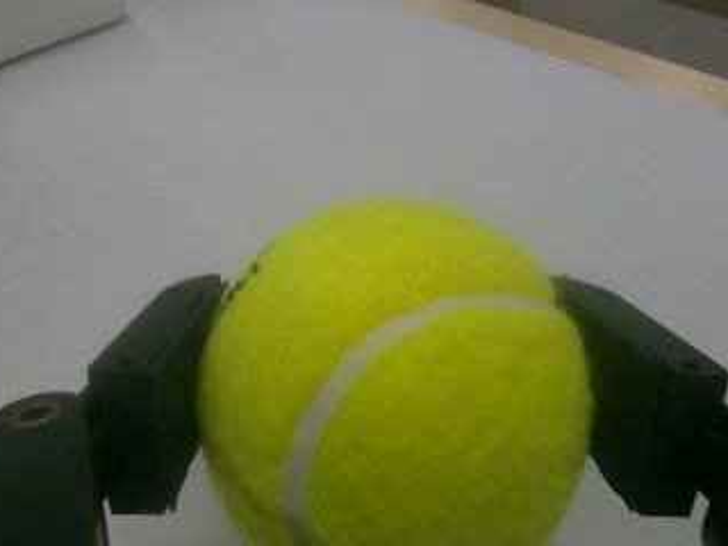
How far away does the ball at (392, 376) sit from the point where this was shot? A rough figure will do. about 0.06 metres
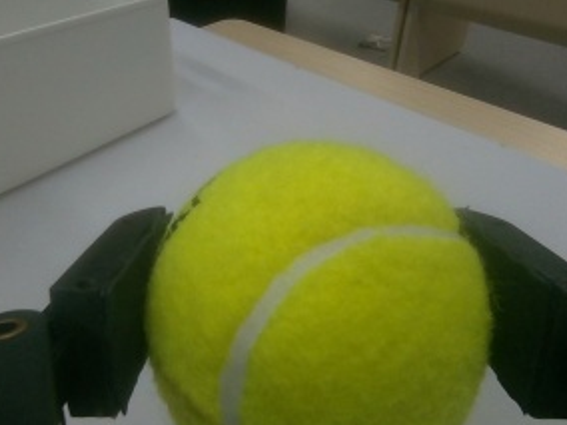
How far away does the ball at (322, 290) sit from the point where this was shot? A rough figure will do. about 0.06 metres
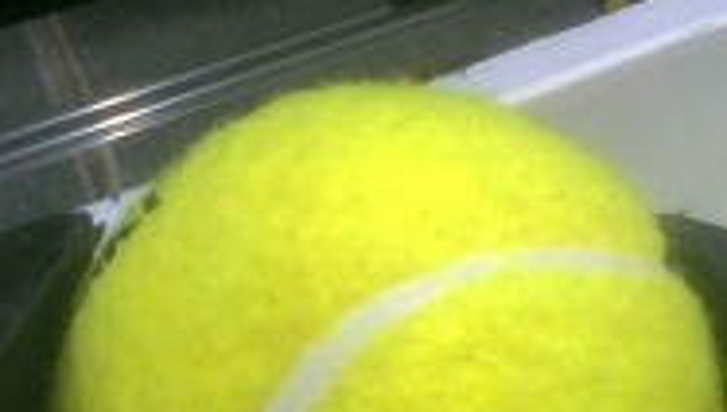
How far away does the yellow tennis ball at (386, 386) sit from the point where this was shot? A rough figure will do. about 0.06 metres
